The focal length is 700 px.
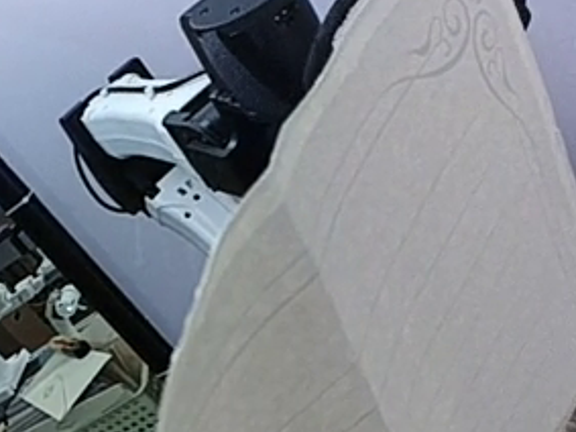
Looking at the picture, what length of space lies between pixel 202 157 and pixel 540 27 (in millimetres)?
491

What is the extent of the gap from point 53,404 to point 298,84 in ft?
2.295

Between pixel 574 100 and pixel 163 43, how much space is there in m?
0.461

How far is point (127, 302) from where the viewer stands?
832mm

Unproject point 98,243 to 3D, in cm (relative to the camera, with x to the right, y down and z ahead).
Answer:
(-22.4, 3.2, 80.5)

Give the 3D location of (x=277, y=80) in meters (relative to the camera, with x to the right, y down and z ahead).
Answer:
(-0.004, -0.064, 0.327)

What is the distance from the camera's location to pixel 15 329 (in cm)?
144.0

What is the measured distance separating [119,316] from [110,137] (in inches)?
13.09

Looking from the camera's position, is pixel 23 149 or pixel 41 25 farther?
pixel 23 149

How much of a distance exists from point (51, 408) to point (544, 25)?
30.30 inches

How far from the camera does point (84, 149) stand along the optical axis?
23.92 inches

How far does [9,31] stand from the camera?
698 millimetres

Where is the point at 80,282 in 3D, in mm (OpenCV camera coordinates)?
(-246, 78, 802)

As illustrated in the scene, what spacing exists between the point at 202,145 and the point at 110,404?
554mm

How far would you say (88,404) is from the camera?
2.760ft

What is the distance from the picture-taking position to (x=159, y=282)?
830mm

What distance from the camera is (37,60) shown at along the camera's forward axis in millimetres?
713

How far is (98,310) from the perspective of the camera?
81.7cm

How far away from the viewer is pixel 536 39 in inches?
28.73
